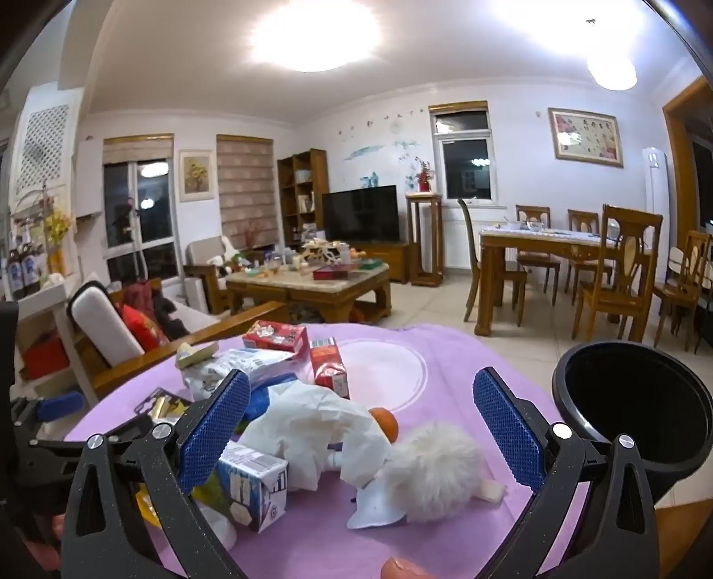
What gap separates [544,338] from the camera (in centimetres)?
168.3

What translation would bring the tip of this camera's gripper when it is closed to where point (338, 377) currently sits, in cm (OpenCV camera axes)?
(-2.0, 4.4, 14.2)

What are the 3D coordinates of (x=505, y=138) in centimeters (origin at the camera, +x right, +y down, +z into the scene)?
(176.2, -190.4, 254.5)

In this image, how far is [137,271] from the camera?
240.3 cm

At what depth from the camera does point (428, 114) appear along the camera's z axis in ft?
9.618

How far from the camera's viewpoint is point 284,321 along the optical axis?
1104 mm

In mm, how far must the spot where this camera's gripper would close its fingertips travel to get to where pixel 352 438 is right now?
95

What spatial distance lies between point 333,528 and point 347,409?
0.314ft

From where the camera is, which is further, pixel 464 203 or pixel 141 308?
pixel 464 203

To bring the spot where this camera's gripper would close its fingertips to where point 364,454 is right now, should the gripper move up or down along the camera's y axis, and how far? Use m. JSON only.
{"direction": "down", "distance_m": 0.080}

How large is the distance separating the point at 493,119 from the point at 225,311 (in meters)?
3.832

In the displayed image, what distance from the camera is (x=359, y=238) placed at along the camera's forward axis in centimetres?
362.2

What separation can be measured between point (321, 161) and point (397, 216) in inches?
63.35

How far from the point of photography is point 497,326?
6.475 feet

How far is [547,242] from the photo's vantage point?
4.560ft

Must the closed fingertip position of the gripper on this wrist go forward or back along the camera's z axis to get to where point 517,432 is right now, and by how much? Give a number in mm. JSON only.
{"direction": "back", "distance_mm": 60}

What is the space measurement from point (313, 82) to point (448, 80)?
5.649ft

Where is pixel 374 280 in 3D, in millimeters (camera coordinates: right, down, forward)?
(120, -132, 2048)

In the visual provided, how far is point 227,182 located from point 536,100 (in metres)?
4.213

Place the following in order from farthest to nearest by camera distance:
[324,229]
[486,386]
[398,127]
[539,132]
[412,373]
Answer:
[324,229]
[398,127]
[539,132]
[412,373]
[486,386]

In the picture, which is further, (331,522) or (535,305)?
(535,305)

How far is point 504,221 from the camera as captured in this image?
2.870 metres

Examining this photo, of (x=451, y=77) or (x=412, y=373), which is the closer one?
(x=412, y=373)

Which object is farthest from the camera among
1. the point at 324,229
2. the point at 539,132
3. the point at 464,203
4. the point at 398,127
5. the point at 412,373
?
the point at 324,229

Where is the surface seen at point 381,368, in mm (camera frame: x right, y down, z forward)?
(29, 86, 331)

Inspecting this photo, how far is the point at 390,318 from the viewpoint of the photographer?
7.550 ft

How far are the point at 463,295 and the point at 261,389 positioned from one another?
108.87 inches
